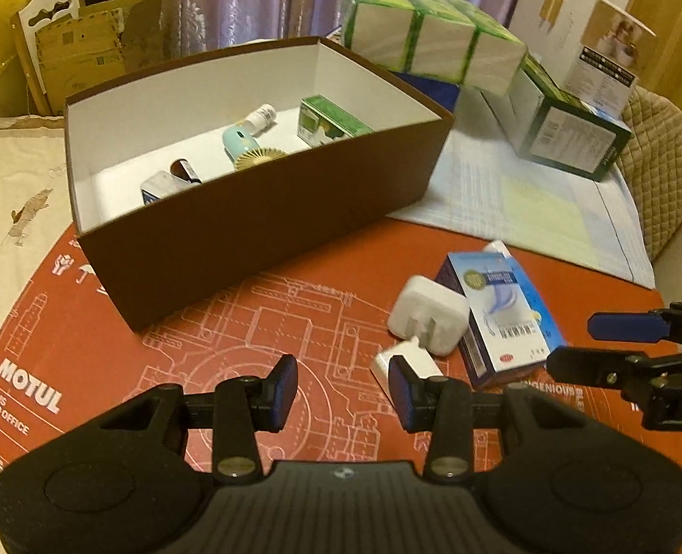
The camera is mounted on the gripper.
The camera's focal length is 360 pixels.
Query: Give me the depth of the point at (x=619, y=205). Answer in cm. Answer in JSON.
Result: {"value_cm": 50.3}
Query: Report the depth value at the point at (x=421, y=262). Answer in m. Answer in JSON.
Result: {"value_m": 0.361}
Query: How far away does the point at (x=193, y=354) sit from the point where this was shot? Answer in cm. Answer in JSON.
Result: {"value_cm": 26.5}
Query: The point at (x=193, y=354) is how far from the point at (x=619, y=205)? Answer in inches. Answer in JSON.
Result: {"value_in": 27.2}
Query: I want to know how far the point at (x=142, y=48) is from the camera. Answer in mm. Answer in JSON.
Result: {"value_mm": 880}
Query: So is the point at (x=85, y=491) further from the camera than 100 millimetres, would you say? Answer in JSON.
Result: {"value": false}
